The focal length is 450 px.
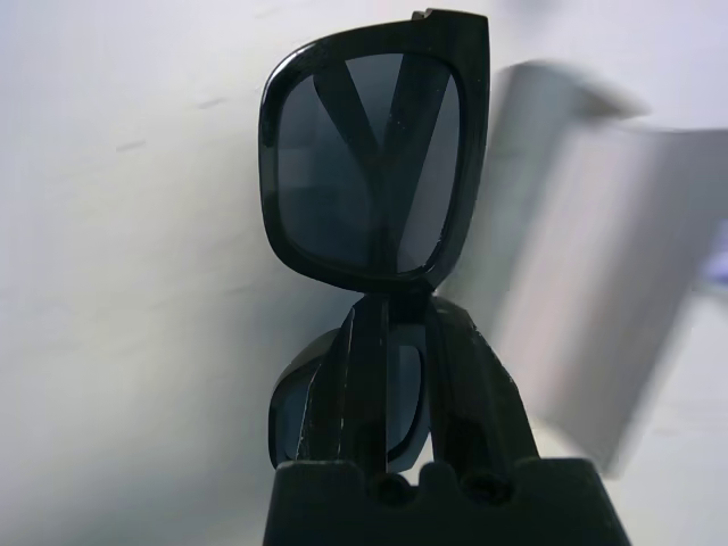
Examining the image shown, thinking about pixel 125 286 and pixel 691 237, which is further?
pixel 691 237

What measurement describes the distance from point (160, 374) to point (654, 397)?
278 millimetres

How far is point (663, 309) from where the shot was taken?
0.25 m

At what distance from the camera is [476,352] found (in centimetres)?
9.7

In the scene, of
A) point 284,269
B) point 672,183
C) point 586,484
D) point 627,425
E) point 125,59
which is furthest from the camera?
point 627,425

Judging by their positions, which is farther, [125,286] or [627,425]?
[627,425]

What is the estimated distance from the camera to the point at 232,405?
0.595 feet

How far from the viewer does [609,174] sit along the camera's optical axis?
205 millimetres

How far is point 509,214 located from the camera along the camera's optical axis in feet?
0.55

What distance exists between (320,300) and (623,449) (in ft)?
0.75

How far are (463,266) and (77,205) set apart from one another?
0.14 meters

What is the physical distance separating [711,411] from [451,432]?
1.021 feet

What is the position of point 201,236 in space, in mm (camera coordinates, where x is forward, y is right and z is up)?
(157, -57, 13)

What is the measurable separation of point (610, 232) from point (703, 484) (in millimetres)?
235

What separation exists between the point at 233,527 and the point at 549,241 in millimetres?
196

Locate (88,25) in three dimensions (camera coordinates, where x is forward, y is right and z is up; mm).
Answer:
(128, -81, 72)

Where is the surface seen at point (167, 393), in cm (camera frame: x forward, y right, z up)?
(17.1, -7.6, -4.7)

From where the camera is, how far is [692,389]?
28.0 centimetres

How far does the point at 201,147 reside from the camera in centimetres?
14.8

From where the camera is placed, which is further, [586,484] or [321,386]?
[321,386]

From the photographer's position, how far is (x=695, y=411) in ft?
0.95

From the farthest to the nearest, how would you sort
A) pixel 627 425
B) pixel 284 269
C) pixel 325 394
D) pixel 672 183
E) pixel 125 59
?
1. pixel 627 425
2. pixel 672 183
3. pixel 284 269
4. pixel 125 59
5. pixel 325 394

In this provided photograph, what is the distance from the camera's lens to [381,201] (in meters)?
0.11
